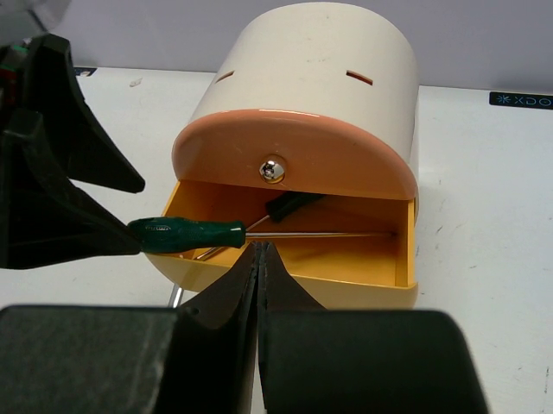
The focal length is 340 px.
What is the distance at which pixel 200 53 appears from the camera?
70.6 centimetres

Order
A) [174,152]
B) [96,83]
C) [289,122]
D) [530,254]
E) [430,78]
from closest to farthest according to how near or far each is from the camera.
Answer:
[289,122] → [174,152] → [530,254] → [430,78] → [96,83]

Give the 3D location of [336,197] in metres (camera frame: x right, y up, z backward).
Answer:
(0.065, 0.016, -0.367)

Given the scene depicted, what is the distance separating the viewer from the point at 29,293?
49.7 cm

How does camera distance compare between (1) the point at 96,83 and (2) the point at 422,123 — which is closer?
(2) the point at 422,123

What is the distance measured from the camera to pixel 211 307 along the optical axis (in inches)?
3.08

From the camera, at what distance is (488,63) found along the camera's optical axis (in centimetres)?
52.7

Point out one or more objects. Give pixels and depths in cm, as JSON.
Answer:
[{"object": "drawer", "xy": [346, 255], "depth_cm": 33.0}]

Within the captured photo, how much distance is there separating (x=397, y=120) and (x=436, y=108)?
0.350 m

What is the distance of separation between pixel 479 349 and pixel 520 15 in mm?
450

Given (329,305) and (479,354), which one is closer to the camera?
(329,305)

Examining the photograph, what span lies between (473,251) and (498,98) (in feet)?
0.970

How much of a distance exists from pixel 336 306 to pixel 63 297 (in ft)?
1.365

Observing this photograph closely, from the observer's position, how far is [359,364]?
0.031 metres

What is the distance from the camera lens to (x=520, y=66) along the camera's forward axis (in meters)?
0.516

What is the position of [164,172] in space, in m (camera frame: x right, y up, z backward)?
(-0.196, 0.070, -0.589)

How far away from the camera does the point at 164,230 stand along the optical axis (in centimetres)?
27.1

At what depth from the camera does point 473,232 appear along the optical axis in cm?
42.4
